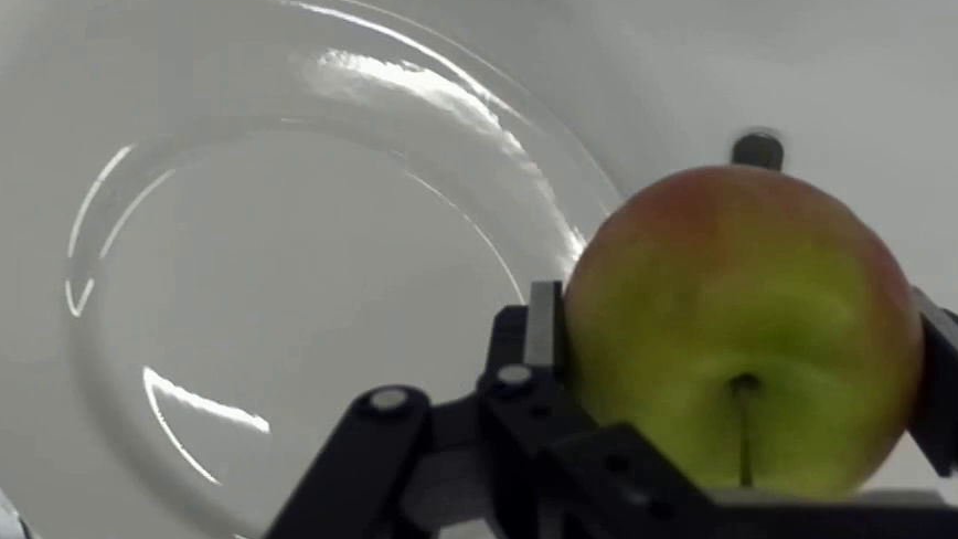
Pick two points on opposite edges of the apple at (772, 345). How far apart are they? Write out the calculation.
True size ≈ 6.7 cm
Edges: (596, 233), (903, 429)
Apparent size = √((903 − 596)² + (429 − 233)²) = 364 px
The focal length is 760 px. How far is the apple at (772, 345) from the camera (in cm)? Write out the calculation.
Depth = focal length × true size ÷ apparent size = 760 × 6.7 ÷ 364 = 14.0 cm
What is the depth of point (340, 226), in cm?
25.3
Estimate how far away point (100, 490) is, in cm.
28.5
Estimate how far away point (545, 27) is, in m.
0.238
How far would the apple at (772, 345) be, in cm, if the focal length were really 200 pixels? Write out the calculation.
Depth = focal length × true size ÷ apparent size = 200 × 6.7 ÷ 364 = 3.7 cm
